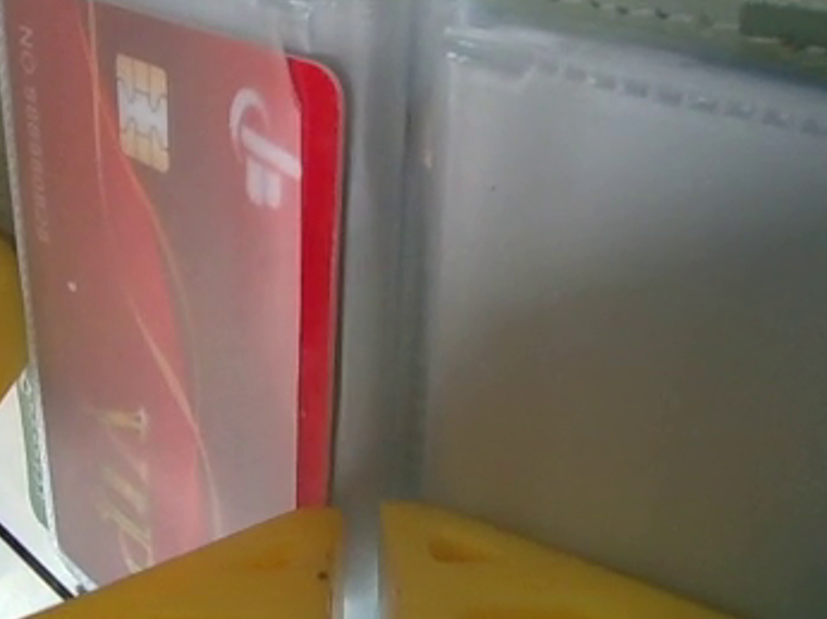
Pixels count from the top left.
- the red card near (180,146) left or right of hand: Left.
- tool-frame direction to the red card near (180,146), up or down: Up.
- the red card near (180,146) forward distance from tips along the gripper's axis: 2 centimeters.
